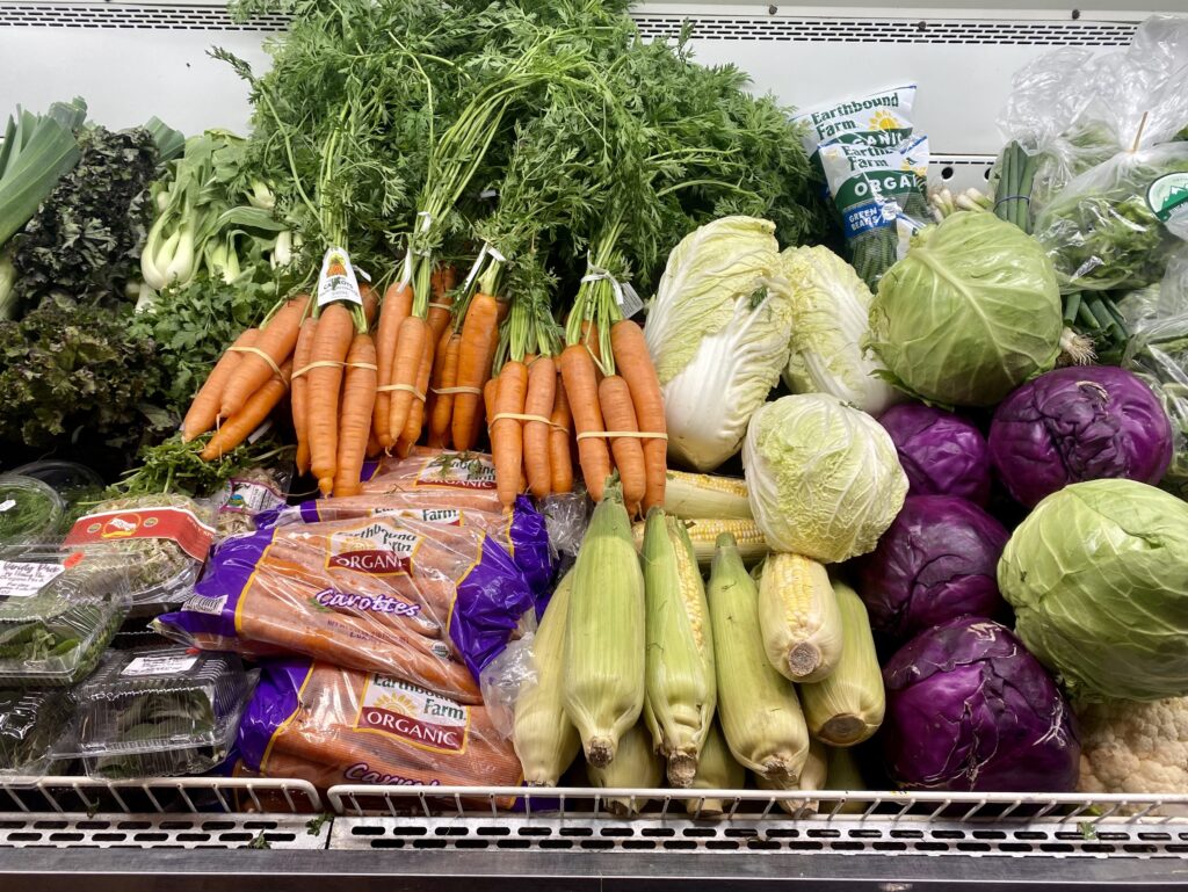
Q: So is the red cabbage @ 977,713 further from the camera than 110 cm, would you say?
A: nope
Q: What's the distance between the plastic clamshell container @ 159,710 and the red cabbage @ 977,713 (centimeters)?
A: 55.5 cm or so.
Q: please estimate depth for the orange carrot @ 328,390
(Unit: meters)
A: Close to 0.800 m.
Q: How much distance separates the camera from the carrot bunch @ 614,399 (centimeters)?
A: The carrot bunch @ 614,399 sits about 80.6 cm away.
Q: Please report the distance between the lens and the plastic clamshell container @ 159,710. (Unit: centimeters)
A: The plastic clamshell container @ 159,710 sits about 57.1 cm away.
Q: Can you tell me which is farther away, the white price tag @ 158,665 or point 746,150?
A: Point 746,150 is the farther one.
